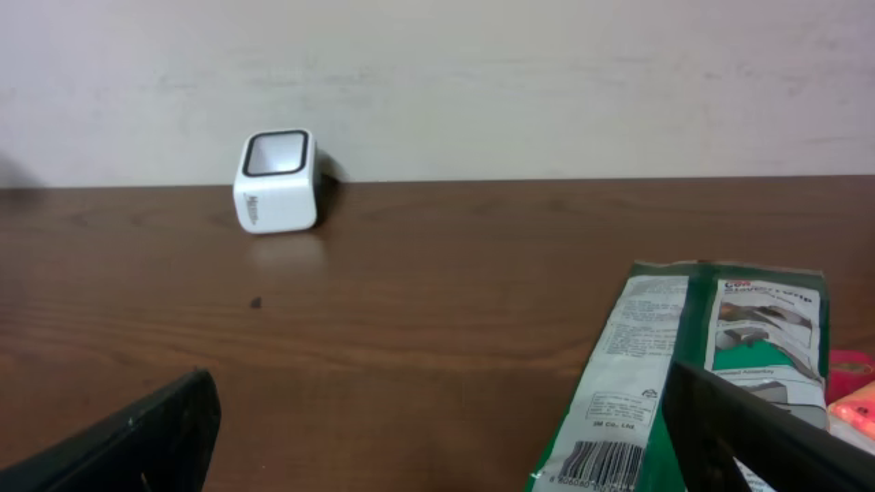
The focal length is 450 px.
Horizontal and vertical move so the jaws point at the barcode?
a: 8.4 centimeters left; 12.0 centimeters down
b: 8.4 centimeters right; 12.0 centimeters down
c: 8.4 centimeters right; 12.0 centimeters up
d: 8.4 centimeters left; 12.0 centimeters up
b

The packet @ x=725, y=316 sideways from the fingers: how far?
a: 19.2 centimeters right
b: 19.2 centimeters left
a

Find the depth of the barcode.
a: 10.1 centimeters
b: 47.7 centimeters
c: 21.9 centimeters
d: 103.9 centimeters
c

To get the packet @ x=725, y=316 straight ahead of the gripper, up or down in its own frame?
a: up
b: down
b

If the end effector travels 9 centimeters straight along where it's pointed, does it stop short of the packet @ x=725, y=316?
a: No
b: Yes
b

